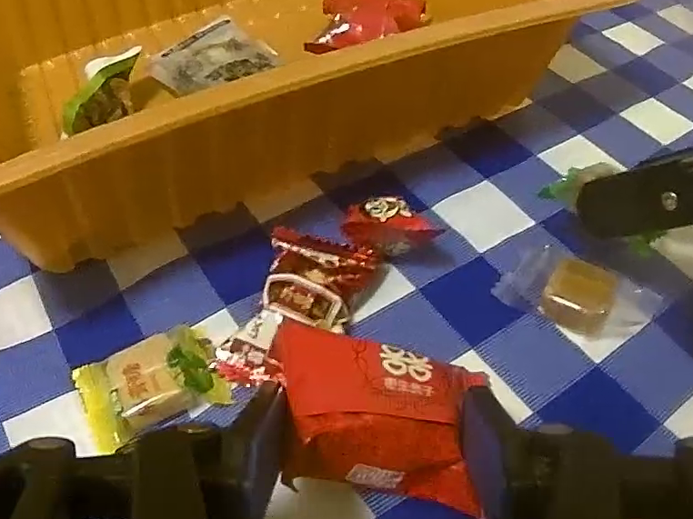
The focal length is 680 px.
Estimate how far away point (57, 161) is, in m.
0.16
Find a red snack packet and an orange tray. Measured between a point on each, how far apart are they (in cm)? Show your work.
Red snack packet: at (377, 412), depth ≈ 14.2 cm
Orange tray: at (9, 25), depth ≈ 29.9 cm
Difference in the image plane ≈ 23.7 cm
Depth difference = 29.9 − 14.2 = 15.7 cm
Total distance = √(difference in the image plane² + depth difference²) = √(23.7² + 15.7²) = 28.4 cm
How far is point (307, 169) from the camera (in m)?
0.25
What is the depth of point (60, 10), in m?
0.31
